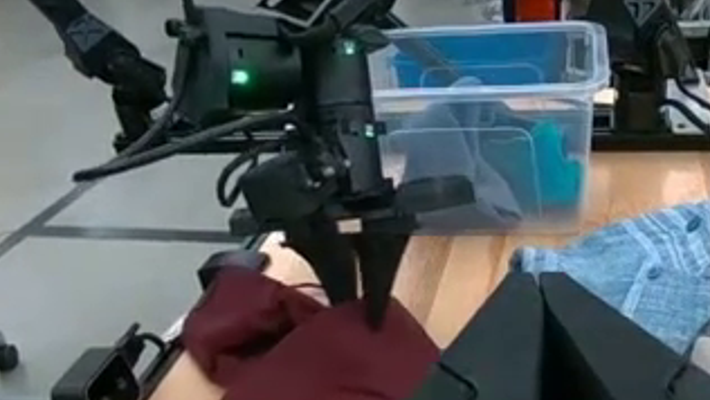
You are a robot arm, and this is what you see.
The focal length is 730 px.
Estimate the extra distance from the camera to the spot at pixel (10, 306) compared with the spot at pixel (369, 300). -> 69.7 inches
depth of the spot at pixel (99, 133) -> 133.6 inches
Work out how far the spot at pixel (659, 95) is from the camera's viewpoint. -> 29.0 inches
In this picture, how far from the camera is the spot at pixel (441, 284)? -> 24.2 inches
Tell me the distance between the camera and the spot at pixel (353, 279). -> 20.9 inches
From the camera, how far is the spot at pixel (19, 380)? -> 77.3 inches
